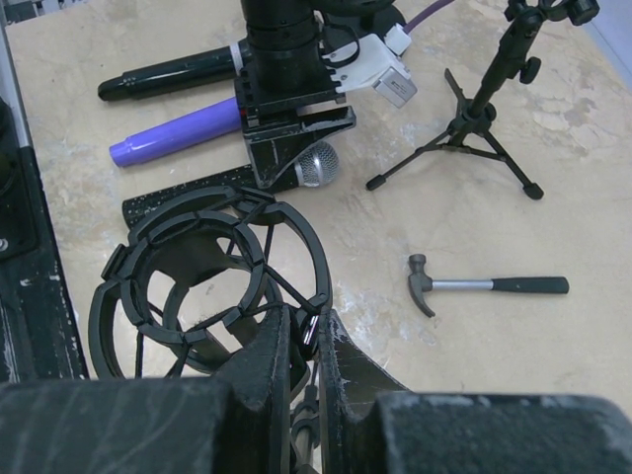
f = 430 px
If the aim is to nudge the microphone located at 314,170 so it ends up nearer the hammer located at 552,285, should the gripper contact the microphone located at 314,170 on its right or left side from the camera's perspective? Left
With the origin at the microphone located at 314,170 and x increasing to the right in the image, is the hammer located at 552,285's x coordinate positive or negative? Positive
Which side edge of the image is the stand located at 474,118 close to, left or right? Right
